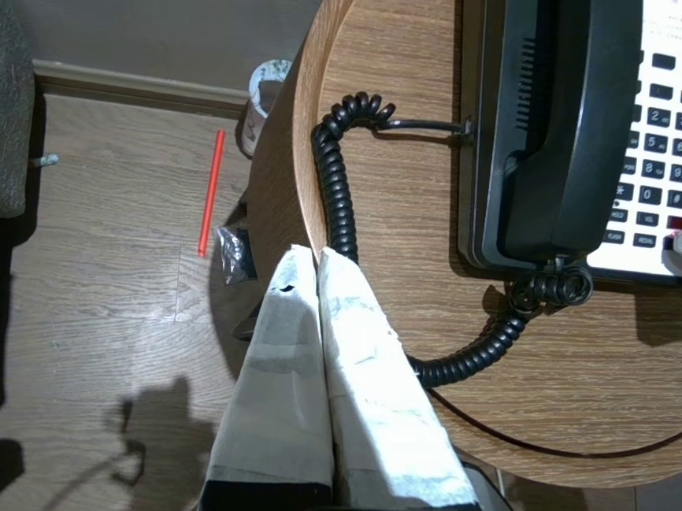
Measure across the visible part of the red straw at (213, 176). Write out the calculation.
Actual size ≈ 23.8 cm
Edge pixels: (200, 256), (222, 129)
Size in pixels = √((222 − 200)² + (256 − 129)²) = 129 px
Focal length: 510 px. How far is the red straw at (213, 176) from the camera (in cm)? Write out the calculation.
Distance from the camera = focal length × actual size / size in pixels = 510 × 23.8 / 129 = 94.1 cm
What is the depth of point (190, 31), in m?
0.70
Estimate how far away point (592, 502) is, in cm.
101.6
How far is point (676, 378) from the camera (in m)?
0.35
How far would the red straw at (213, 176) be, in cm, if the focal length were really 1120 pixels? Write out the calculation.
Distance from the camera = focal length × actual size / size in pixels = 1120 × 23.8 / 129 = 206.6 cm
